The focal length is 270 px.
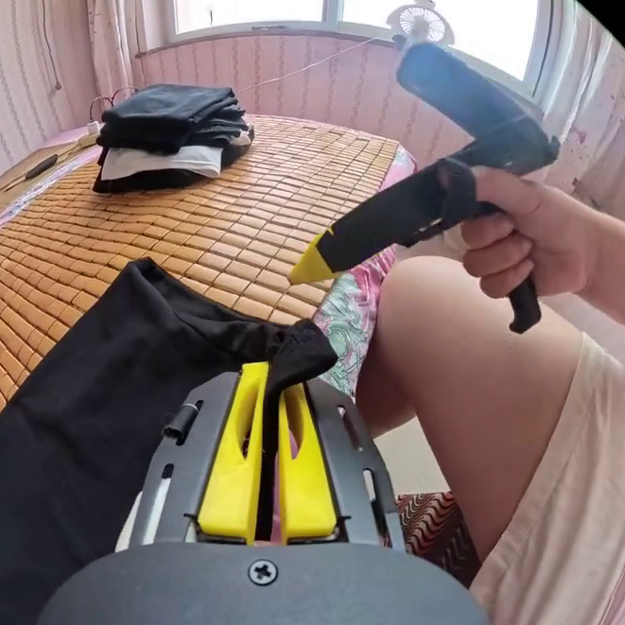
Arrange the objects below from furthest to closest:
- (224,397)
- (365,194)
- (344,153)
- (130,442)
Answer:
(344,153) → (365,194) → (130,442) → (224,397)

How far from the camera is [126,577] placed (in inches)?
1.03

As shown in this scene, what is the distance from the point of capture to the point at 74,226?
345mm

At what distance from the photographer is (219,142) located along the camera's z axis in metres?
0.468

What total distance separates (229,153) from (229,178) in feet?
0.307

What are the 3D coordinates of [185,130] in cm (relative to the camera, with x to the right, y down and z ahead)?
(-22.2, -36.2, 41.6)

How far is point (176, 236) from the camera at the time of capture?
0.329 m

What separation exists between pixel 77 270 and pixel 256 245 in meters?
0.254

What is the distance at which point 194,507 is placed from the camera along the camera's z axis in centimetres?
5.0

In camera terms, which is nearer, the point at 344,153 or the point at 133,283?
the point at 133,283

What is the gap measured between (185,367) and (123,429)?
0.077 metres

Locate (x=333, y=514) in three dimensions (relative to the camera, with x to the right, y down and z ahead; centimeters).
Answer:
(0.7, 5.1, 5.6)

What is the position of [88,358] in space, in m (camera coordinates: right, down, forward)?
(-0.216, 0.036, 0.196)

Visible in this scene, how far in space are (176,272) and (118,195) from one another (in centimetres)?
30.8

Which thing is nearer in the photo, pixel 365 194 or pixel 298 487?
pixel 298 487

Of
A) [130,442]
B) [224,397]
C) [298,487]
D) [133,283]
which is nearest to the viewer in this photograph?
[298,487]

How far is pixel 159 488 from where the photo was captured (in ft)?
0.176

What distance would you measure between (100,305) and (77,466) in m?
0.173

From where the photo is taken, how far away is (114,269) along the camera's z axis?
0.926 feet

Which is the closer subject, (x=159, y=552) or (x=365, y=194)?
(x=159, y=552)

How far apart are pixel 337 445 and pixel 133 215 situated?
0.460 meters

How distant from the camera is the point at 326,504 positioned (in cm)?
5.8

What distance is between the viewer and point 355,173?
1.718 feet
